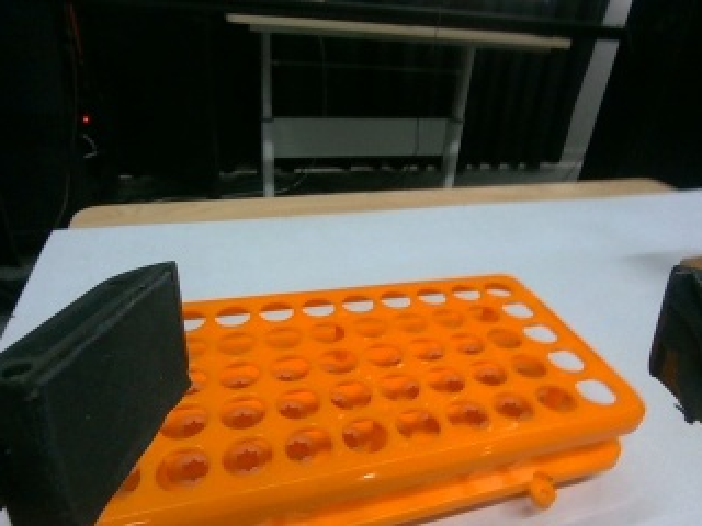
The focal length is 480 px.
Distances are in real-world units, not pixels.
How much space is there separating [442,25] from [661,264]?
1248 mm

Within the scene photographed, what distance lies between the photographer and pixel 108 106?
1.857 metres

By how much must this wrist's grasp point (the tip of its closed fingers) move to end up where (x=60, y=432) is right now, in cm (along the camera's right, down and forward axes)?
(-5.2, 1.4, -5.1)

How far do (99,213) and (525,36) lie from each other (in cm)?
141.8

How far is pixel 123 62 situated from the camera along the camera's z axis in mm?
1715

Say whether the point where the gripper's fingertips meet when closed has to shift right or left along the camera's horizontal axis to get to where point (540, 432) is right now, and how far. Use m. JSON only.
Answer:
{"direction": "right", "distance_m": 0.067}

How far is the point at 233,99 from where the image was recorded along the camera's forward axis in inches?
81.30

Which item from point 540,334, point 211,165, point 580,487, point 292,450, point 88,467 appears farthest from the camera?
point 211,165

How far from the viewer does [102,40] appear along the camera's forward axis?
172.0cm

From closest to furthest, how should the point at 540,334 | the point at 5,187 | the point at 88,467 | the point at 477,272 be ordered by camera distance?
the point at 88,467 → the point at 540,334 → the point at 477,272 → the point at 5,187

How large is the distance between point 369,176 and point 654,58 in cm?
130.0

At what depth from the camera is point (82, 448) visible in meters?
0.065

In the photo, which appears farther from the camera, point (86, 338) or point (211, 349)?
point (211, 349)

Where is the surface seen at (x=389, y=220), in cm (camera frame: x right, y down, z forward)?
(4.0, -4.3, 48.4)

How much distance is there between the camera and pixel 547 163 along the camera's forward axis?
2669 mm

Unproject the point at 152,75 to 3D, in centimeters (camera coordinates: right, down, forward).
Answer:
(-67.9, -64.4, 166.4)

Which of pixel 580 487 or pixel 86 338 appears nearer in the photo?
pixel 86 338

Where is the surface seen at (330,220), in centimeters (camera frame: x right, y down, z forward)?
(-2.0, -4.2, 47.5)

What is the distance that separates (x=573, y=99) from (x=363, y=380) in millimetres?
2753

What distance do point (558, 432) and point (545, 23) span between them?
62.23 inches

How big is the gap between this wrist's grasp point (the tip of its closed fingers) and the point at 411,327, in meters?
0.157

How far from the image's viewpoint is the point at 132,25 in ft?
5.291

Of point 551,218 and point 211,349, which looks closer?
point 211,349

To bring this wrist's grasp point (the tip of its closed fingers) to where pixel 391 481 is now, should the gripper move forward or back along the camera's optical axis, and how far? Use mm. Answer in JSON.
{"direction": "forward", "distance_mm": 73}

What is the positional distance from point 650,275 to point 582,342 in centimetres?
22.7

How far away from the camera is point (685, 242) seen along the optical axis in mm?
488

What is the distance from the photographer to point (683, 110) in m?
1.240
